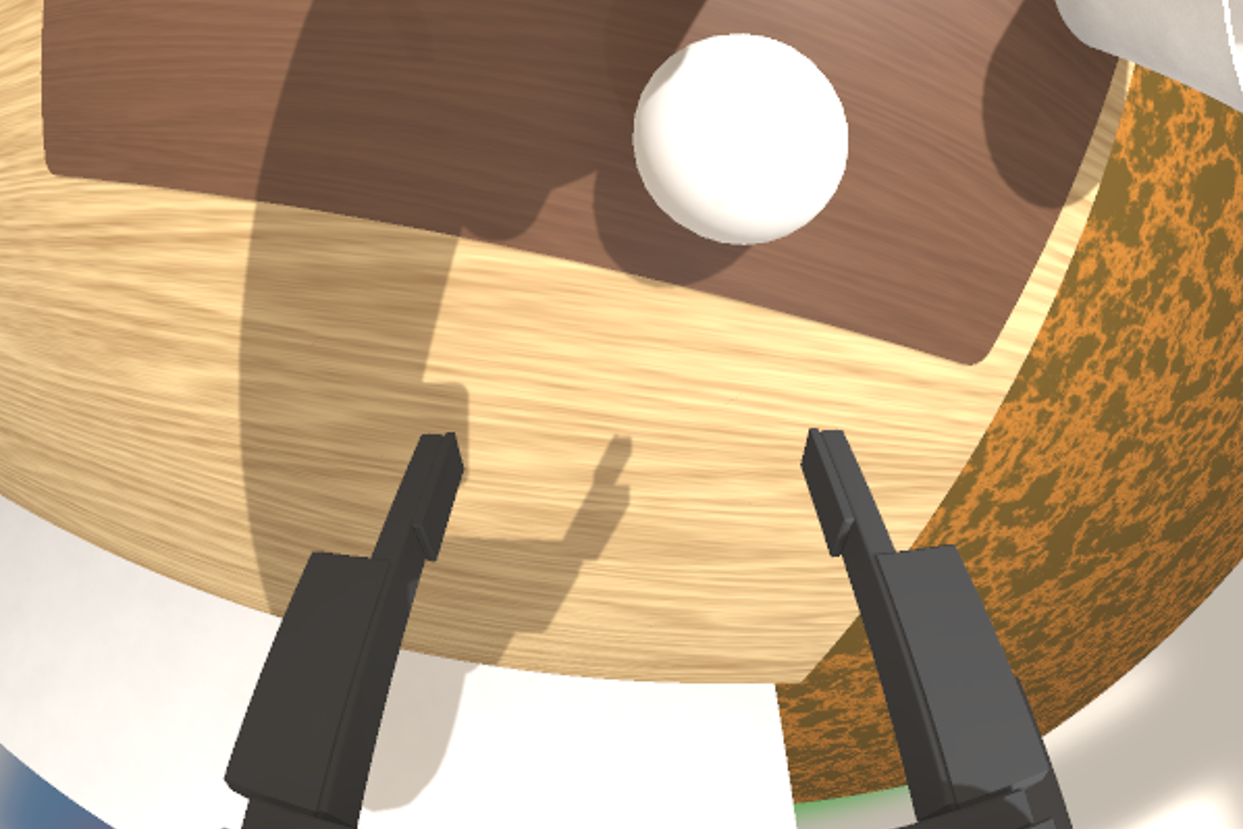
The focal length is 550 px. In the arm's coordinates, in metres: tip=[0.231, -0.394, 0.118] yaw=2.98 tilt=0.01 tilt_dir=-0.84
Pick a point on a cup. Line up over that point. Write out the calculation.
Cup: at (1138, 30)
Where the gripper would land: (631, 245)
Error right in the image ≈ 0.176 m
Error up in the image ≈ 0.115 m
Image right, in the arm's axes = (cos(yaw), sin(yaw)) = (cos(2.98), sin(2.98)) = (-0.987, 0.161)
Image up, in the arm's axes = (-sin(yaw), cos(yaw)) = (-0.161, -0.987)
Move = error right · image right + error up · image up = 0.176 · (-0.987, 0.161) + 0.115 · (-0.161, -0.987) = (-0.192, -0.085) m
Target = tip + move = (0.231, -0.394) + (-0.192, -0.085) = (0.039, -0.479) m
Distance to move = √((-0.192)² + (-0.085)²) = 0.210 m
Lined up to begin with (within 0.02 m)? 0.210 ≥ 0.02, so no
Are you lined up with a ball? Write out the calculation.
Ball: at (741, 138)
Where the gripper would land: (631, 245)
Error right in the image ≈ 0.028 m
Error up in the image ≈ 0.054 m
Image right, in the arm's axes = (cos(yaw), sin(yaw)) = (cos(2.98), sin(2.98)) = (-0.987, 0.161)
Image up, in the arm's axes = (-sin(yaw), cos(yaw)) = (-0.161, -0.987)
Move = error right · image right + error up · image up = 0.028 · (-0.987, 0.161) + 0.054 · (-0.161, -0.987) = (-0.036, -0.049) m
Target = tip + move = (0.231, -0.394) + (-0.036, -0.049) = (0.195, -0.443) m
Distance to move = √((-0.036)² + (-0.049)²) = 0.061 m
Lined up (within 0.02 m)? 0.061 ≥ 0.02, so no
